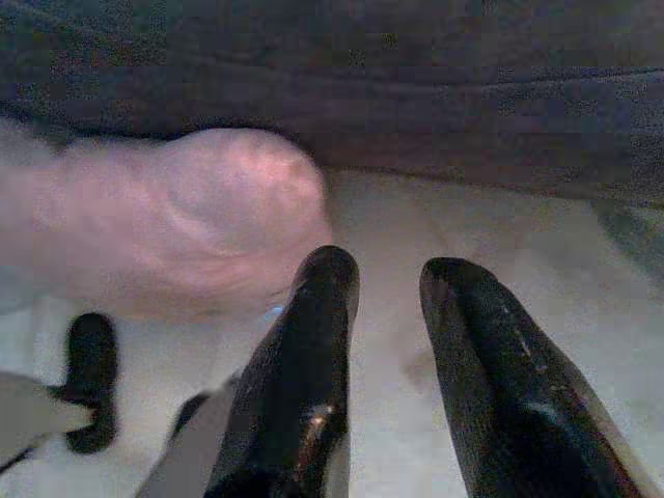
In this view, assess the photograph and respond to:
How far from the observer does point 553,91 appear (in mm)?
266

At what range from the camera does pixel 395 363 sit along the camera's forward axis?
63.9 centimetres

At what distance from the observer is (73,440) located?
1.913 feet

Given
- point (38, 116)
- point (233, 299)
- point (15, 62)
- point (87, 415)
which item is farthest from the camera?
point (87, 415)

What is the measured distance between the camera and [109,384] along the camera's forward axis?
599mm

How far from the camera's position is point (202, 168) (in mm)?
308

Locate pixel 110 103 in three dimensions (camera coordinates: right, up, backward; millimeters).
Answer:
(-159, 101, -298)

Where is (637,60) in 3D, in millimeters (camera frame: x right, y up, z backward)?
(181, 109, -247)

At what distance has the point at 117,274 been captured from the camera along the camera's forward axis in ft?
1.24

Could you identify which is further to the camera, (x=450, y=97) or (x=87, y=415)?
(x=87, y=415)

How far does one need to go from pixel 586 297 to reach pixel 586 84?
520 mm

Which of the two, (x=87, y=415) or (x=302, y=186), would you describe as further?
(x=87, y=415)

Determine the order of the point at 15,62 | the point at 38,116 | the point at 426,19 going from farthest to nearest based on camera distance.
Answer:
the point at 38,116 → the point at 15,62 → the point at 426,19

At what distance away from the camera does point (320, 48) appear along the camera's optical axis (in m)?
0.25

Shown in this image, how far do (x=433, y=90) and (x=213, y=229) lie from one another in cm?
20.0

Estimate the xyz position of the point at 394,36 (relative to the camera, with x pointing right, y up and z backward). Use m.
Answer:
(0.036, 0.119, -0.239)

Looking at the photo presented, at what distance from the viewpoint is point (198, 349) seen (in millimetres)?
624

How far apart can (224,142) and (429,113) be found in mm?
147

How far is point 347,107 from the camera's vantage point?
29.4 centimetres

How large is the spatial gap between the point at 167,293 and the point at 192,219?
11.2 centimetres

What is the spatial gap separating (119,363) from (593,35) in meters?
0.67

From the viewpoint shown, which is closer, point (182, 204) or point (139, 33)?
point (139, 33)

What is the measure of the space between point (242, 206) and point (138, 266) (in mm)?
118
